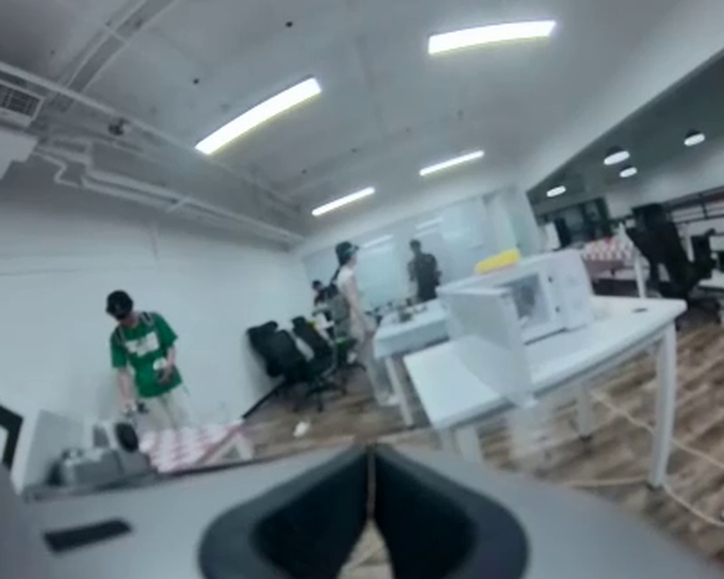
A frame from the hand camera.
Distance of the spot at (x=385, y=422) from camera < 20 feet? Return a boolean.

True

What's the distance between the spot at (x=217, y=181) and the microwave at (x=529, y=296) (feet)? Tell me briefly.

I get 14.7 feet.

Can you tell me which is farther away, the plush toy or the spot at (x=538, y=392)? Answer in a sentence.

I can't tell, because I don't see any plush toy.

I need to know: is the spot at (x=486, y=240) over 10 feet from the camera? Return a boolean.

True

